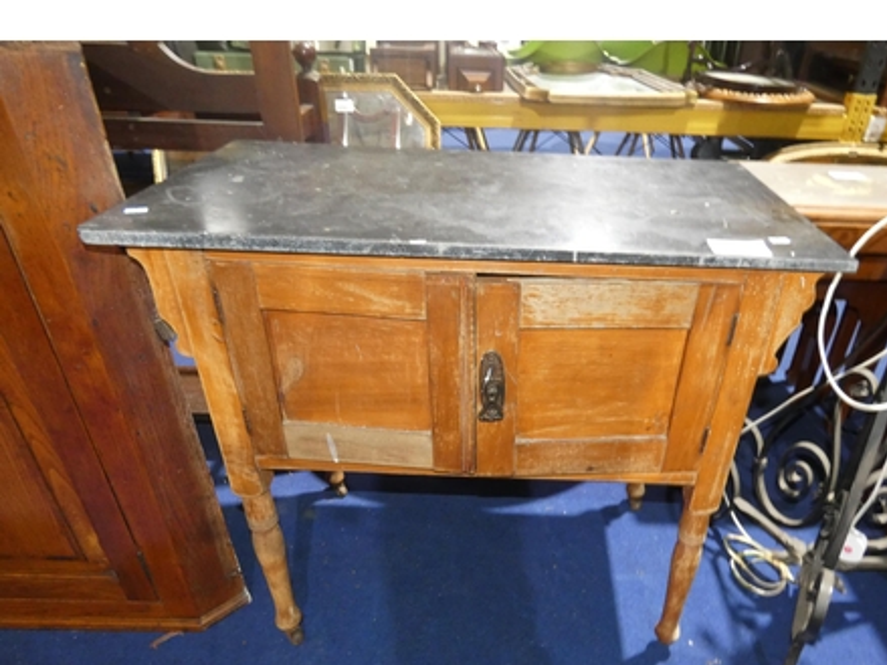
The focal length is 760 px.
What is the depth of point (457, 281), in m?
0.852
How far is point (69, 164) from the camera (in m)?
0.880
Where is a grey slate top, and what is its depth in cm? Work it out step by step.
Position in the image: (473, 209)
Endpoints: (91, 221), (855, 263)
Apparent size = √((855 - 91)² + (263 - 221)²) = 765 px
True size ≈ 92.1 cm
Depth = focal length × true size / apparent size = 760 × 92.1 / 765 = 91.5 cm
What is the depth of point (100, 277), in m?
0.947
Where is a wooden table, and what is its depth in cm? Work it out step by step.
Position in the image: (475, 320)
Endpoints: (81, 235), (784, 332)
Apparent size = √((784 - 81)² + (332 - 235)²) = 710 px
True size ≈ 85.0 cm
Depth = focal length × true size / apparent size = 760 × 85.0 / 710 = 91.0 cm
